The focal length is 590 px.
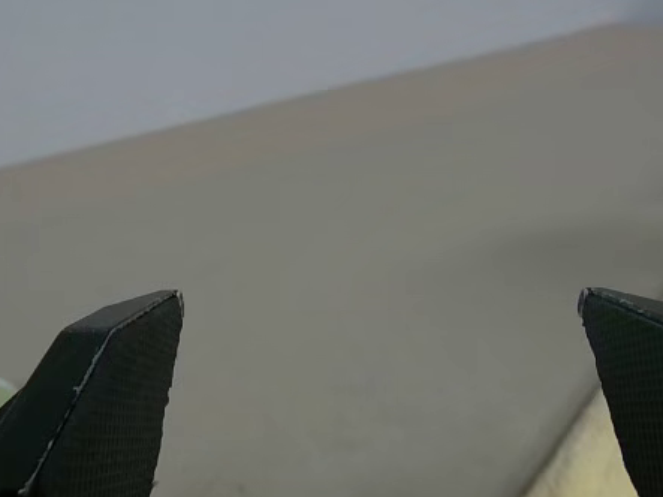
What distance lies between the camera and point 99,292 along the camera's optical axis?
35.9 cm

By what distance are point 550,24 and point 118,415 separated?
36.13 inches

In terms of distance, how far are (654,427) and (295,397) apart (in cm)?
18.7

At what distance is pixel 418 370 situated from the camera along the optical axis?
10.14 inches

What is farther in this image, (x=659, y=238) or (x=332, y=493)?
(x=659, y=238)

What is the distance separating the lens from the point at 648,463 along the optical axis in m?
0.08

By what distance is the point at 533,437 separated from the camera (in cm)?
21.4

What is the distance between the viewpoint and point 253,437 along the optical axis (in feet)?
0.77

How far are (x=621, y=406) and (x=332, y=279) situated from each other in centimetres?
25.1

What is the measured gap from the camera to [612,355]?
0.09 meters

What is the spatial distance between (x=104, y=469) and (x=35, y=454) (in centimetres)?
1.3

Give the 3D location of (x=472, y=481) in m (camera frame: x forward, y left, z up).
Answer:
(0.199, -0.048, -0.080)

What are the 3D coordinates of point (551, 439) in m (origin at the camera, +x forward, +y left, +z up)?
(0.212, -0.080, -0.070)

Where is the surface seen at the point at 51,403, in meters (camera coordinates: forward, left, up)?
(0.065, 0.031, -0.017)

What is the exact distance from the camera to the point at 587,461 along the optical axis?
0.622ft

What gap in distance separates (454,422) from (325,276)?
5.34 inches

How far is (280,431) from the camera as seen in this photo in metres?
0.23

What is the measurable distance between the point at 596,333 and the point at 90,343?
7.9 cm

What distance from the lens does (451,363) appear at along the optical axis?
25.9 centimetres
